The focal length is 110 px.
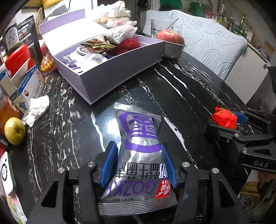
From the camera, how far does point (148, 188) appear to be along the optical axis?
6.5cm

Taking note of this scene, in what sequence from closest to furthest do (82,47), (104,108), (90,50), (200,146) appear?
(200,146) < (104,108) < (90,50) < (82,47)

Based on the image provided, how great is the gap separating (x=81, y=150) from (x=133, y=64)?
174 millimetres

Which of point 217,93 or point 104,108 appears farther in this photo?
point 217,93

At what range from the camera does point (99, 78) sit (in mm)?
147

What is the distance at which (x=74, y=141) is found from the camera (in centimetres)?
12.6

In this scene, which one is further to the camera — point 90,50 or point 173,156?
point 90,50

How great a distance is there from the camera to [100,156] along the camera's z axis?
0.288ft

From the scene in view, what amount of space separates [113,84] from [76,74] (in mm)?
71

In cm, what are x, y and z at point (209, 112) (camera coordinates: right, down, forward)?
(13.1, -0.8, 16.1)

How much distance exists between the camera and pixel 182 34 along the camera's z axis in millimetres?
388

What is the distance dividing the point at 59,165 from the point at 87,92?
11.5cm

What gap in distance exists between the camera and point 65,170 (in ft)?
0.214

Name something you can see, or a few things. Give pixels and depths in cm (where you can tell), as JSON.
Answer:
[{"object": "crumpled tissue", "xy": [37, 108]}, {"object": "open lilac box", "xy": [112, 77], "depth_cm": 16.6}, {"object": "yellow-green fruit", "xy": [14, 131]}]

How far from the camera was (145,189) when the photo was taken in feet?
0.211

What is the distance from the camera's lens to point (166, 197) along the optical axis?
6.4 cm

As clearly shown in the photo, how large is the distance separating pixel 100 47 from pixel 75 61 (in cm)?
8.2

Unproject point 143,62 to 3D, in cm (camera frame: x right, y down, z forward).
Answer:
(1.3, -11.5, 20.5)
